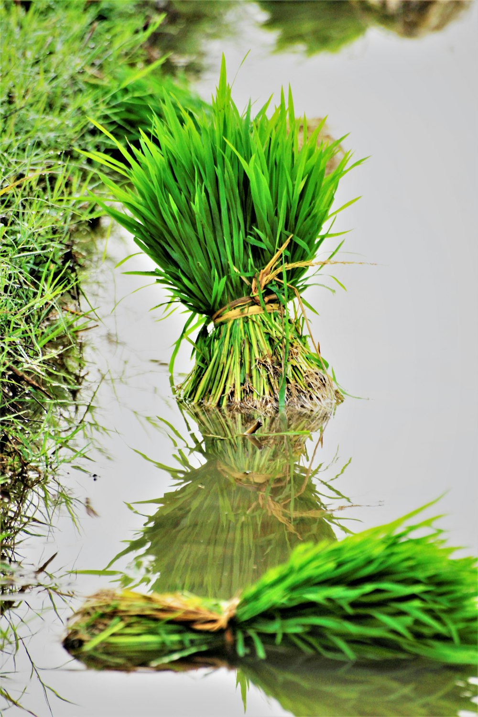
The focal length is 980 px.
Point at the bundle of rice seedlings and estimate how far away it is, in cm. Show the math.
Position in the image: (236, 242)
Endpoints: (222, 64), (268, 405)
Apparent span = sqrt((268 - 222)**2 + (405 - 64)**2) = 344 px
Physical span ~ 30.0 cm
Depth = focal length * physical span / apparent span = 980 * 30.0 / 344 = 85.5 cm
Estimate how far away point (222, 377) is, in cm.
86.0
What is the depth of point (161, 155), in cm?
85.2
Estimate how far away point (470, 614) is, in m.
0.51
